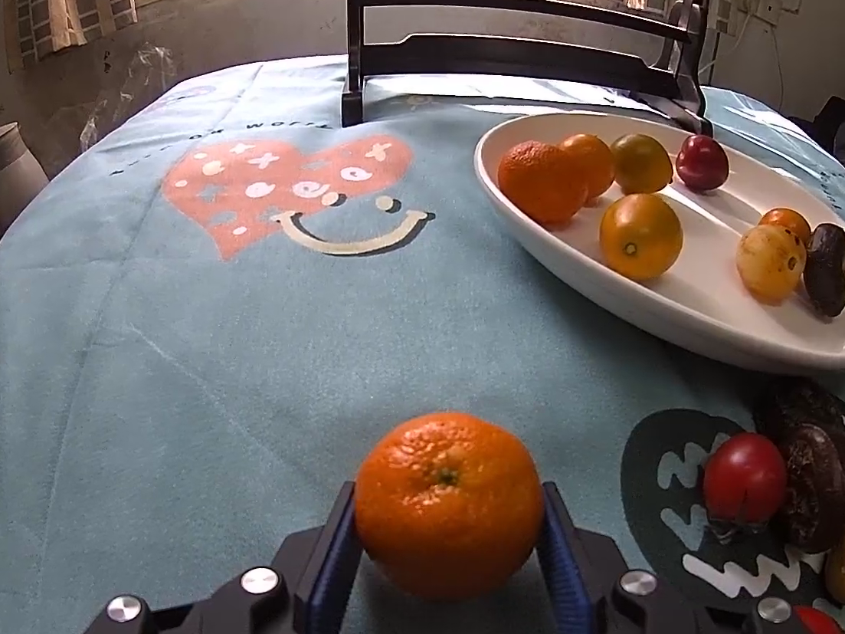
After a quarter turn clockwise, is the orange at x=449, y=507 below or above the red tomato at x=743, y=475?
Answer: above
If the photo were rotated 180 degrees, which side of the red tomato at x=743, y=475 would the orange at x=449, y=507 be on, left or right?
Answer: right
